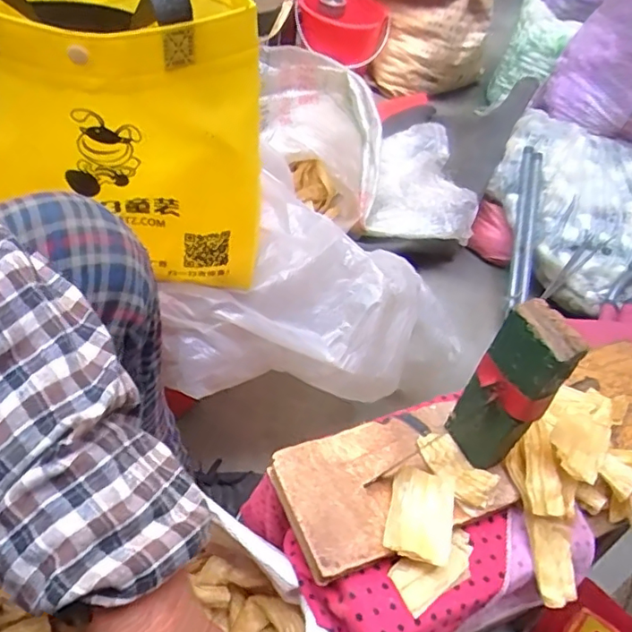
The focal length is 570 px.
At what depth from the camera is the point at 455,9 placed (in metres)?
1.335

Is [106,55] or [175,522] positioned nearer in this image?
[175,522]

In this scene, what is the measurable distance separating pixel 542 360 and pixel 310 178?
804mm

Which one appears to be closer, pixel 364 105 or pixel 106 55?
pixel 106 55

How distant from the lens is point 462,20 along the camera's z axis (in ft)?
4.320

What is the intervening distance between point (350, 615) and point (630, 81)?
3.750ft

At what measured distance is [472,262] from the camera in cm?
111.3

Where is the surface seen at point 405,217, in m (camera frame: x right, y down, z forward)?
(0.162, -0.176, 1.018)

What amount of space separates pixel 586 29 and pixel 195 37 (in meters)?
1.206

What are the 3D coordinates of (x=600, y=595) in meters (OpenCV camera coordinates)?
(0.353, 0.348, 0.702)

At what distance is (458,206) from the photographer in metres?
0.988

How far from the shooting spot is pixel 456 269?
1092 millimetres

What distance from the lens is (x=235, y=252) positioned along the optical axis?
1.698 ft

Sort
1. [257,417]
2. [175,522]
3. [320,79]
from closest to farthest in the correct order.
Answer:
1. [175,522]
2. [257,417]
3. [320,79]

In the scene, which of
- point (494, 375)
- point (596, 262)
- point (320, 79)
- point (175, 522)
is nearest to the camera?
point (175, 522)

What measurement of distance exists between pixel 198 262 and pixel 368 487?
0.265m

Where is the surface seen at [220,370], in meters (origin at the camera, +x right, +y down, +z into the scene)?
(-0.090, 0.051, 0.535)

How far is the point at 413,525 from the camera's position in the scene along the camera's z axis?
319mm

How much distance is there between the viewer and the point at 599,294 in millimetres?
992

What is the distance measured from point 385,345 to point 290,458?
31.3cm

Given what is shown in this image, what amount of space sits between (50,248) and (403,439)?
245 mm

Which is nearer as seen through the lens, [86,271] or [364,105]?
[86,271]

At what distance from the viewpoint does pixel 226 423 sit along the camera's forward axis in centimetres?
77.6
